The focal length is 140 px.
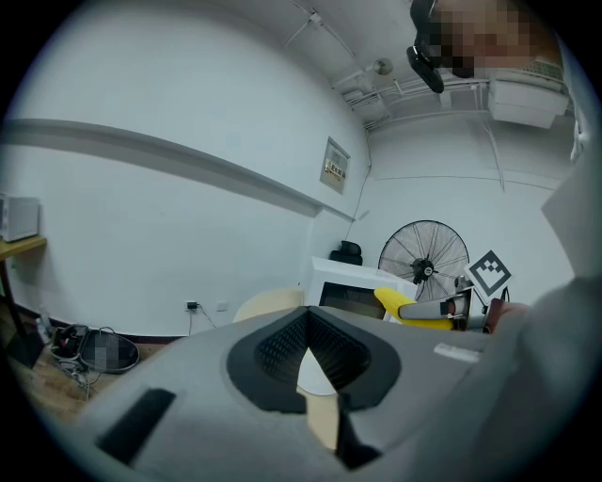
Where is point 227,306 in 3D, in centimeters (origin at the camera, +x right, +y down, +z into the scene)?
(-65.4, 57.4, 106.5)

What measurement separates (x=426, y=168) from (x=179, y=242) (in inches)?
100.93

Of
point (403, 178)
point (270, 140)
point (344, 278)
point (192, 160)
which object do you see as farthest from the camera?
point (403, 178)

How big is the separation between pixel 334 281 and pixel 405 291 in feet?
0.957

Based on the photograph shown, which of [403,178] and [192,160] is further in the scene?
[403,178]

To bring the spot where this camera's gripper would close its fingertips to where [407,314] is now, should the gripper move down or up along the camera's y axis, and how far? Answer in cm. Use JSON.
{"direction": "down", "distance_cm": 6.0}

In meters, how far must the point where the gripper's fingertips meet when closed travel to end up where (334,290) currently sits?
0.391

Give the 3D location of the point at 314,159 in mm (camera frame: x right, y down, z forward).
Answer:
(105, -763, 1248)

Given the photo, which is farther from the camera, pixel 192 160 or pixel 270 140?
pixel 270 140

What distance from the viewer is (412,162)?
4.702 ft

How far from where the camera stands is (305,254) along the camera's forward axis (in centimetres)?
155.8

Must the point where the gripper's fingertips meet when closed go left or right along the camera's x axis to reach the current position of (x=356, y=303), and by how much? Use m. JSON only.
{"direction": "right", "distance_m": 0.185}

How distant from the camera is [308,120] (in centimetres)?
111.8

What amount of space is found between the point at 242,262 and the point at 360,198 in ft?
5.699

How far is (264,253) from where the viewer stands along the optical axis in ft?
4.078

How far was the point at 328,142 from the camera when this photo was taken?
4.584ft

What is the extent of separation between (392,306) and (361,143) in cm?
225.6

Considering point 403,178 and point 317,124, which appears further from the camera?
point 403,178

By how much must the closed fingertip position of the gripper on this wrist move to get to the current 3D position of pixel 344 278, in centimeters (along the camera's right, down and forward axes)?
(13.1, 7.8, 35.3)

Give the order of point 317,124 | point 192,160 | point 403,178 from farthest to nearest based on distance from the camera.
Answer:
1. point 403,178
2. point 317,124
3. point 192,160

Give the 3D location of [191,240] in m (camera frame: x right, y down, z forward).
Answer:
(-0.785, 0.007, 0.844)

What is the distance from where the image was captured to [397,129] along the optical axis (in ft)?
5.055

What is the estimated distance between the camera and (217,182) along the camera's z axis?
2.953 feet

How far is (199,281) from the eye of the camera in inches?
35.75

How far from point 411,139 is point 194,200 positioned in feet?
8.337

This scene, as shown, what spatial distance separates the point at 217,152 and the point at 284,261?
107.6 centimetres

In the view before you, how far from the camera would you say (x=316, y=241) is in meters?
1.547
